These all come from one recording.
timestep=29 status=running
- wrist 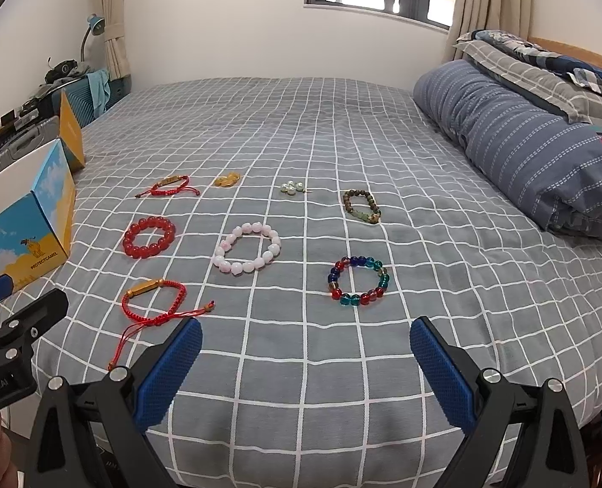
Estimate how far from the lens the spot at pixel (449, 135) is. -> About 69.4 centimeters
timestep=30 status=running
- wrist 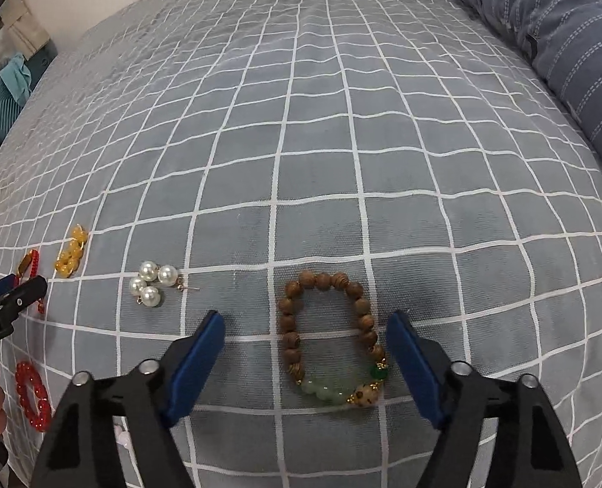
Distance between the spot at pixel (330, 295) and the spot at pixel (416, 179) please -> About 8.6 centimeters
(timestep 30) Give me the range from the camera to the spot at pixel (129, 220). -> About 15.4 centimeters
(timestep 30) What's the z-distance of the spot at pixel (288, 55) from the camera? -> About 23.0 centimeters
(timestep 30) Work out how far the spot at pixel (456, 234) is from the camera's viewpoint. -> About 12.5 centimeters
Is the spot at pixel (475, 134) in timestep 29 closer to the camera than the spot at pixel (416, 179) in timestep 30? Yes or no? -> No
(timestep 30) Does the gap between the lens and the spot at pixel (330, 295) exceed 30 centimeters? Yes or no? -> No
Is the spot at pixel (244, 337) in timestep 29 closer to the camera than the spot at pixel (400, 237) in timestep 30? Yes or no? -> No
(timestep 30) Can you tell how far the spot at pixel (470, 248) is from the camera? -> About 12.0 centimeters
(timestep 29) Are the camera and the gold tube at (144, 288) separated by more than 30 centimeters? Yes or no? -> No
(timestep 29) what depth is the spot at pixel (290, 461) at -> About 13.0 centimeters
